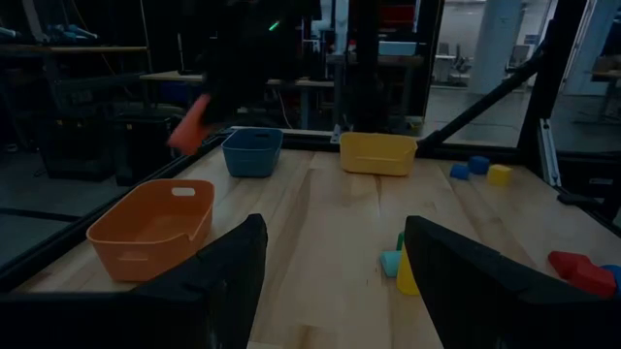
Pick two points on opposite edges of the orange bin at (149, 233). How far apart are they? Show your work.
Physical span ≈ 15.7 cm
Opposite edges: (100, 259), (214, 192)
Apparent span = √((214 − 100)² + (259 − 192)²) = 132 px
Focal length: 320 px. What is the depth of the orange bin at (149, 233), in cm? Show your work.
Distance from the camera = focal length × physical span ÷ apparent span = 320 × 15.7 ÷ 132 = 38.1 cm
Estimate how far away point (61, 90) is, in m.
2.84
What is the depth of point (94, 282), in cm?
33.6
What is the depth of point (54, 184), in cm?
235.1
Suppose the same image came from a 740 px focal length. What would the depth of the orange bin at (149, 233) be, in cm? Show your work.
Distance from the camera = focal length × physical span ÷ apparent span = 740 × 15.7 ÷ 132 = 88.0 cm
